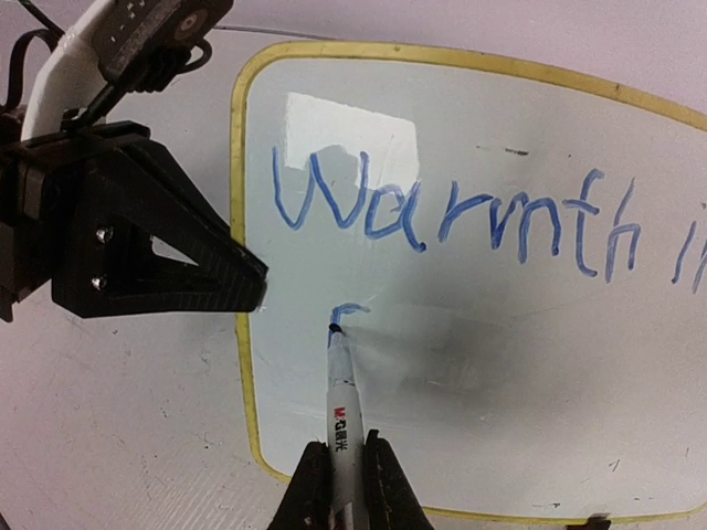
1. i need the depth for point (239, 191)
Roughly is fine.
13 centimetres.
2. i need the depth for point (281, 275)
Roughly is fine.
14 centimetres.
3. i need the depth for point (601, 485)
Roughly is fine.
15 centimetres.
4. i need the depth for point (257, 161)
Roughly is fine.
12 centimetres.
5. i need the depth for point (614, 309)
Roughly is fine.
12 centimetres.
